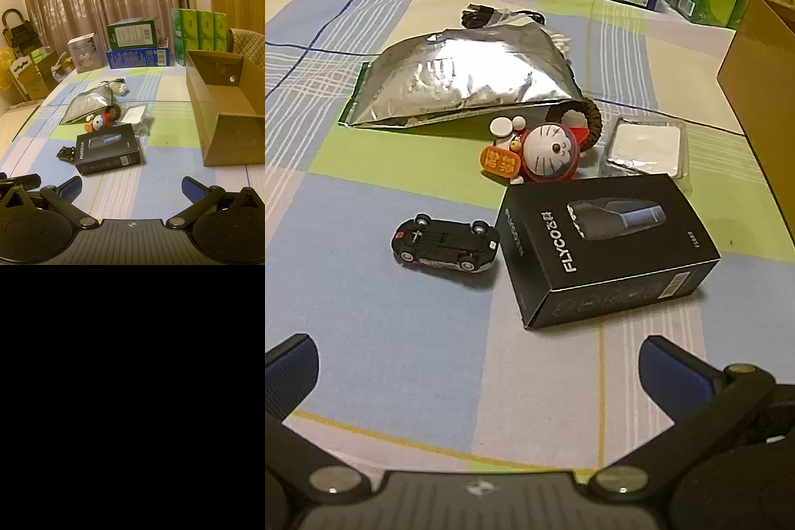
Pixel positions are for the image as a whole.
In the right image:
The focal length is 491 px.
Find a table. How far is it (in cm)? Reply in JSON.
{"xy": [427, 383], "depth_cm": 25.9}
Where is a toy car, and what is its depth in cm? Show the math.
Position in the image: (445, 243)
Opposite edges: (392, 238), (496, 249)
Size in pixels = sqrt((496 - 392)^2 + (249 - 238)^2) = 105 px
True size: about 6.3 cm
Distance = focal length * true size / size in pixels = 491 * 6.3 / 105 = 29.5 cm
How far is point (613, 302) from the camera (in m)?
0.290
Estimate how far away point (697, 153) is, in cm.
43.2
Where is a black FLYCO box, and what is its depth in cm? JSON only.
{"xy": [608, 248], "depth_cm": 27.9}
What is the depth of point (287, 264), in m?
0.293
